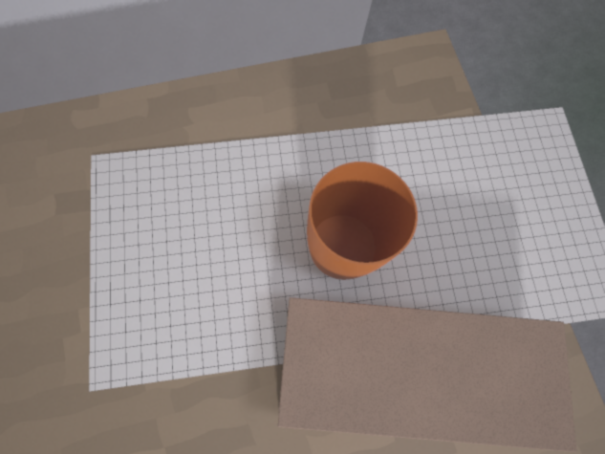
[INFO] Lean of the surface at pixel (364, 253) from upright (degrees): 90
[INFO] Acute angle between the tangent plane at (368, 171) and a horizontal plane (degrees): 90
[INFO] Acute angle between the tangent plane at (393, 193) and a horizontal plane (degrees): 89
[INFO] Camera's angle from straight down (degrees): 17
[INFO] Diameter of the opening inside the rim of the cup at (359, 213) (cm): 8.8
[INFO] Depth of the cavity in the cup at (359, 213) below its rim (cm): 12.4
